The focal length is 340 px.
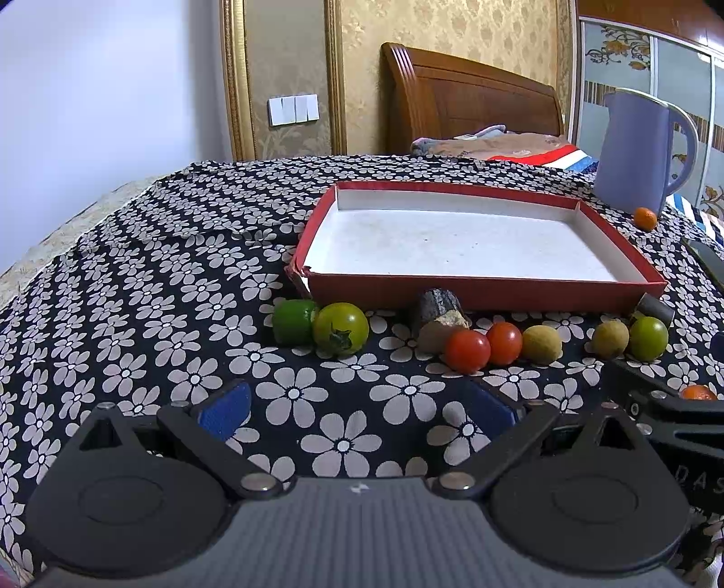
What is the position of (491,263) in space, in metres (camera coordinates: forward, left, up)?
(0.294, -0.122, 0.034)

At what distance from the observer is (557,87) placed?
1.977m

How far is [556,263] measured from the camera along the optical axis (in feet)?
0.962

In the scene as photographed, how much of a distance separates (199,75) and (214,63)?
58 millimetres

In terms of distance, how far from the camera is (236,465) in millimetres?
63

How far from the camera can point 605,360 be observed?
192mm

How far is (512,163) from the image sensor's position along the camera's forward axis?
0.619 metres

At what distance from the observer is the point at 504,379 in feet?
0.579

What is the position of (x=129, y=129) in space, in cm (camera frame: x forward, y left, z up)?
(71.0, 65.2, 49.0)

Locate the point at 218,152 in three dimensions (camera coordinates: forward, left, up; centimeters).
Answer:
(94.0, 44.5, 47.2)

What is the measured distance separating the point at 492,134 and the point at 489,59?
55.6 centimetres

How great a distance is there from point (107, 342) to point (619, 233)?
49.6 centimetres

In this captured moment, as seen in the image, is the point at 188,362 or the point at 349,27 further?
the point at 349,27

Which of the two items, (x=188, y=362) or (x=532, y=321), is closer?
(x=188, y=362)

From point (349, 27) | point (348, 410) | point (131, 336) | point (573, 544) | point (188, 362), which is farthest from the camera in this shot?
point (349, 27)

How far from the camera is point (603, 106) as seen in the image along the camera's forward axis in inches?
89.34

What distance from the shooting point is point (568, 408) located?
0.160 m

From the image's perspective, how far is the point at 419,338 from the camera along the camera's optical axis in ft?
0.667

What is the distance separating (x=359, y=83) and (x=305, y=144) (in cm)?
34.4

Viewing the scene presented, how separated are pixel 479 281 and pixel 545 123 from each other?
236.9 centimetres

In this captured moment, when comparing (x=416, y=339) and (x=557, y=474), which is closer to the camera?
(x=557, y=474)

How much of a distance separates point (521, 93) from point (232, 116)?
1711mm

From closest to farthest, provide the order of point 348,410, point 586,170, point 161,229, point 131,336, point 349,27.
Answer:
point 348,410, point 131,336, point 161,229, point 349,27, point 586,170
